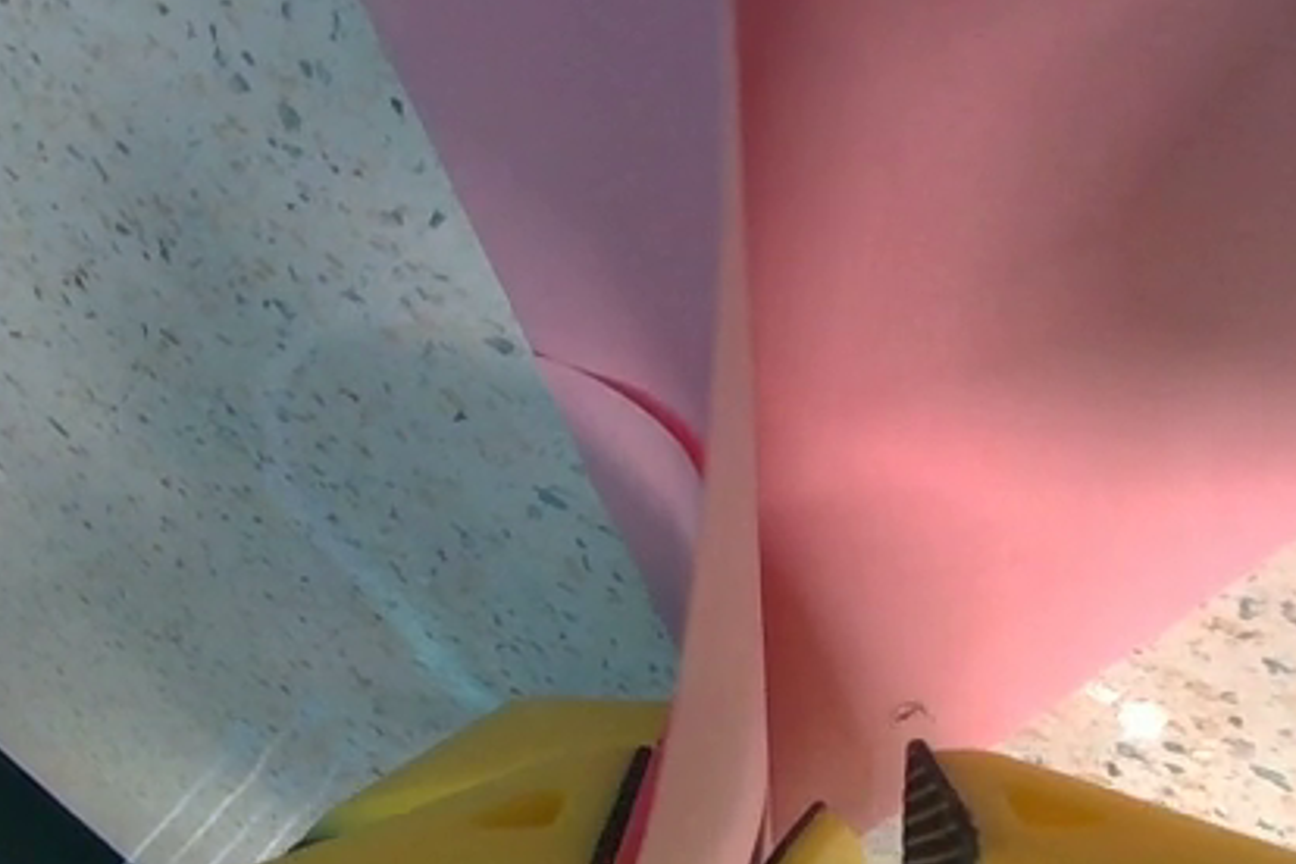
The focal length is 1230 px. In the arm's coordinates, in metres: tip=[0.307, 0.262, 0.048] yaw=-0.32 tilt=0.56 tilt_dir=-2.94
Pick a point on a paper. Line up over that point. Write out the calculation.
Paper: pixel (1106, 61)
Spot straight below the gripper: (949, 517)
Offset right in the image ~ 0.005 m
Offset up in the image ~ 0.047 m
Image right, in the arm's axes = (cos(yaw), sin(yaw)) = (cos(-0.32), sin(-0.32)) = (0.949, -0.315)
Image up, in the arm's axes = (-sin(yaw), cos(yaw)) = (0.315, 0.949)
Move = offset right * image right + offset up * image up = 0.005 * (0.949, -0.315) + 0.047 * (0.315, 0.949) = (0.020, 0.043) m
Target = tip + move = (0.307, 0.262) + (0.020, 0.043) = (0.327, 0.305) m
Distance to move = sqrt(0.020**2 + 0.043**2) = 0.047 m
Lined up before moving (within 0.02 m)? 0.047 >= 0.02, so no
